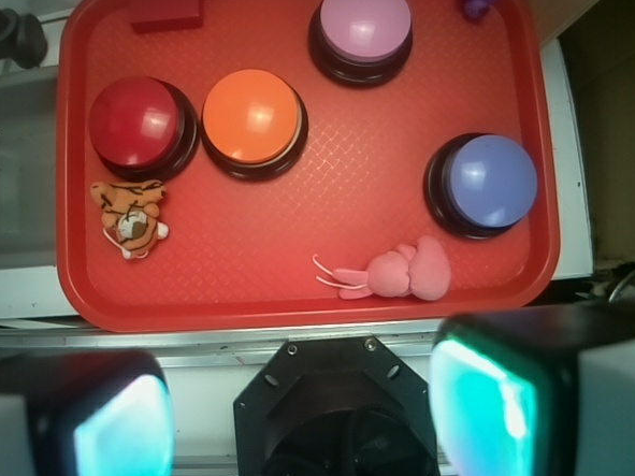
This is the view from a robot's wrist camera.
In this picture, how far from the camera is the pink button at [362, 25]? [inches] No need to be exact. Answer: 11 inches
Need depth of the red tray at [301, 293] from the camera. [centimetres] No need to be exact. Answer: 28 centimetres
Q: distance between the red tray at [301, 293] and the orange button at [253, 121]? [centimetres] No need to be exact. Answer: 14 centimetres
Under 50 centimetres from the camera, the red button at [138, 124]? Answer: yes
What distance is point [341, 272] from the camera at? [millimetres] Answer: 282 millimetres
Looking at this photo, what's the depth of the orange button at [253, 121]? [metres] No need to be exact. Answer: 0.26 metres
